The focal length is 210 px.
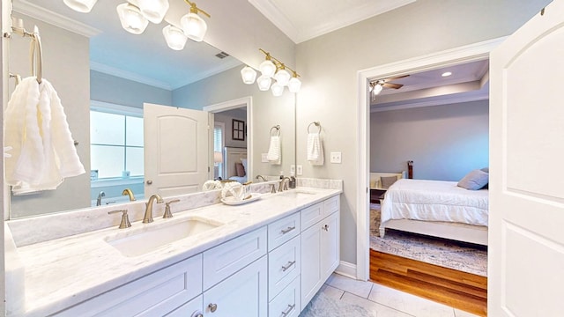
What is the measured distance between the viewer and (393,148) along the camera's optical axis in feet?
18.8

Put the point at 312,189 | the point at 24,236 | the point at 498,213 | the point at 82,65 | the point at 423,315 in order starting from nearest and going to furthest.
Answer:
the point at 24,236
the point at 82,65
the point at 498,213
the point at 423,315
the point at 312,189

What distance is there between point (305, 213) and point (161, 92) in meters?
1.26

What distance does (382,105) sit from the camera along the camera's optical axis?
17.9ft

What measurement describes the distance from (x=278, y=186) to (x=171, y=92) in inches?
51.9

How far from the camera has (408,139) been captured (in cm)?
552

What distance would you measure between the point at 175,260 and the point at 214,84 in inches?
51.9

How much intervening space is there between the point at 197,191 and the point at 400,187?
3028 millimetres

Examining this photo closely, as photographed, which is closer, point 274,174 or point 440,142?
point 274,174

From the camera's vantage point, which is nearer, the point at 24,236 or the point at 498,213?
the point at 24,236

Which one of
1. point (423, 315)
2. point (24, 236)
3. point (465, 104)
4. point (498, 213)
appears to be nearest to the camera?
point (24, 236)

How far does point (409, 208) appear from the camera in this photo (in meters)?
3.01

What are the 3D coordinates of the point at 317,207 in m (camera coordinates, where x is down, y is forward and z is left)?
(0.40, 1.74, -0.29)

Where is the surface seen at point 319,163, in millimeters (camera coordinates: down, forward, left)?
(52, 2285, -403)

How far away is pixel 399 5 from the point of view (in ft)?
6.15

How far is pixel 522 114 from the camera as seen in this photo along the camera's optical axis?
1113 mm

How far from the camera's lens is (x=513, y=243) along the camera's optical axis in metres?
1.17

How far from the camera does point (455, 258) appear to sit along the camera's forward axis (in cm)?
251

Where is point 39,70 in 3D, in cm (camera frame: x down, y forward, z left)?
(-28, 69, 79)

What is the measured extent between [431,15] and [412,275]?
94.8 inches

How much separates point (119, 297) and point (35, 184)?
0.48 meters

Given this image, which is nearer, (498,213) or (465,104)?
(498,213)

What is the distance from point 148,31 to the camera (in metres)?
1.27
